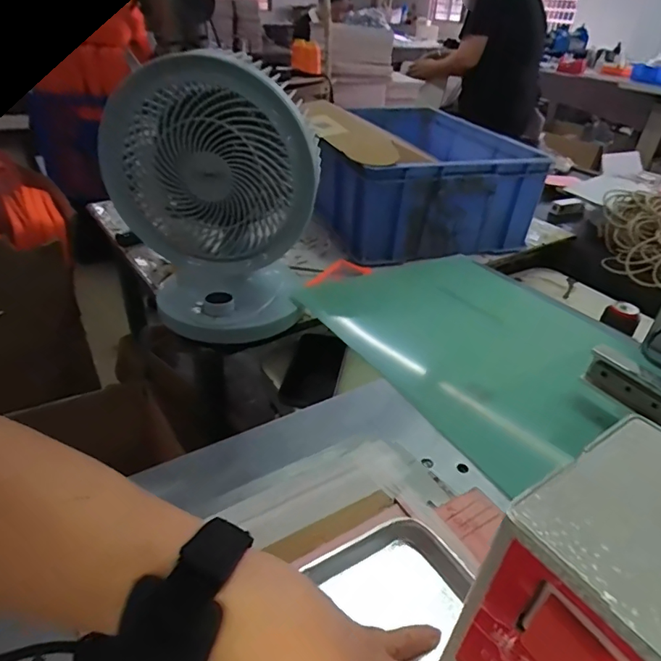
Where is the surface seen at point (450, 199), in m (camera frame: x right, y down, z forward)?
(0.192, -0.209, 0.784)

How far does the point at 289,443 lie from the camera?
41.2 centimetres

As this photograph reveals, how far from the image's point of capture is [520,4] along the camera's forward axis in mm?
1698

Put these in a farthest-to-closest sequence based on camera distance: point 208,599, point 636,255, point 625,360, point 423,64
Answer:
point 423,64 → point 636,255 → point 625,360 → point 208,599

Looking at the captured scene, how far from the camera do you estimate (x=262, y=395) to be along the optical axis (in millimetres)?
1003

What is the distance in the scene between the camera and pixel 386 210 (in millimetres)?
763

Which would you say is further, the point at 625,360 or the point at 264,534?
the point at 625,360

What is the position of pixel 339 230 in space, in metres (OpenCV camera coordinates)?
(0.016, -0.175, 0.860)

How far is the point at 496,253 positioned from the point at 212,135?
0.560 meters

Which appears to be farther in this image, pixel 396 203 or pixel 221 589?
pixel 396 203

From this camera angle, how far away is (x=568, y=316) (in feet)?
2.023

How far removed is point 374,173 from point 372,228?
0.299 ft

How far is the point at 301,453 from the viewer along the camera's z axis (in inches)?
16.10

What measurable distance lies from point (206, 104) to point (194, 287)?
0.207 meters

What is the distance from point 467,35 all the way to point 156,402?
167.4 centimetres

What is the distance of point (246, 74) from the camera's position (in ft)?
1.482

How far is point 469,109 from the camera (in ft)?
6.191

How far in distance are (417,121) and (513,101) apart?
1012 mm

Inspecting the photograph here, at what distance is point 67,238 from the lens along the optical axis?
3.342 feet

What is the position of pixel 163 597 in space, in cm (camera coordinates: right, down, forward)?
(-6.5, 10.5, 19.2)

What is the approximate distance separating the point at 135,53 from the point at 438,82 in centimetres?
116.6

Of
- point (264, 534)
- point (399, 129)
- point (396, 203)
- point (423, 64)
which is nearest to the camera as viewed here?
point (264, 534)

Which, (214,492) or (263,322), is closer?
(214,492)
